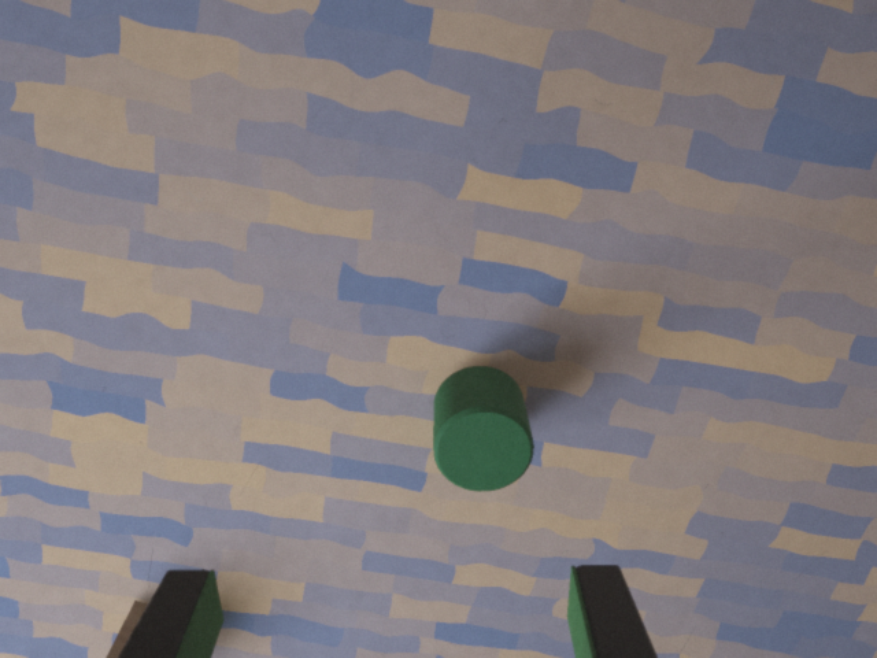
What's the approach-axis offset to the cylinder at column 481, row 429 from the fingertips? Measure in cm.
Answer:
Roughly 5.0 centimetres ahead of the tips.
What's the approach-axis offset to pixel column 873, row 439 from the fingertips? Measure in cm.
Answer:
Roughly 7.5 centimetres ahead of the tips.
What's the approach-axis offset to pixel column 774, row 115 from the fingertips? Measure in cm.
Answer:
Roughly 7.7 centimetres ahead of the tips.
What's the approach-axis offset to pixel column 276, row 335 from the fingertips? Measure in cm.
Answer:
Roughly 7.5 centimetres ahead of the tips.
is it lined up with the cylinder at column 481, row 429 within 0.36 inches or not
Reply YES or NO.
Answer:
NO
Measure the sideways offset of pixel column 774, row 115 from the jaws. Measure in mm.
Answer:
89 millimetres to the right to line up with pixel column 774, row 115.
